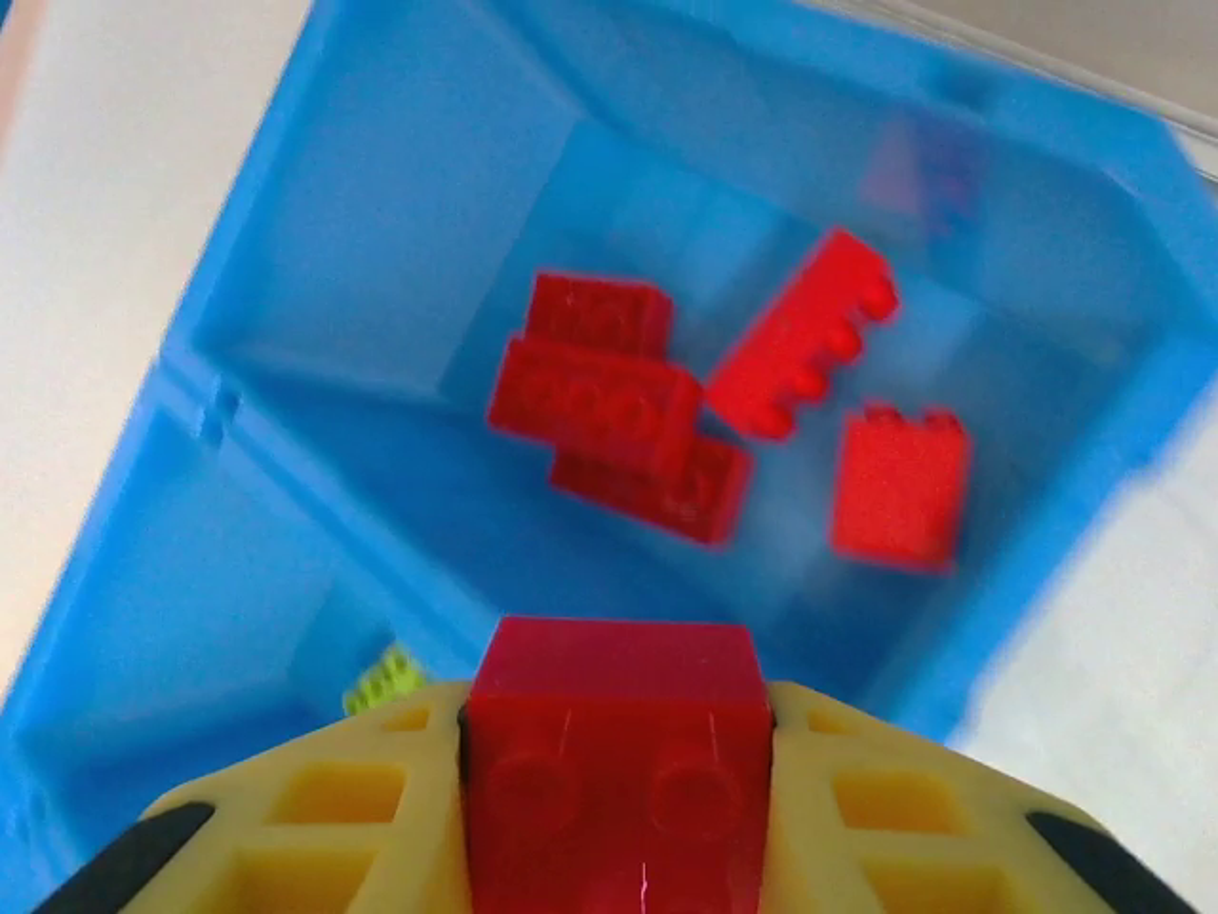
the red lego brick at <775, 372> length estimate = 6.3 centimetres
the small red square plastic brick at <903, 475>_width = 3.2 centimetres
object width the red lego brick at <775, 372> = 2.5 centimetres
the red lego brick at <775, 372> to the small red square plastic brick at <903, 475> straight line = 4.6 centimetres
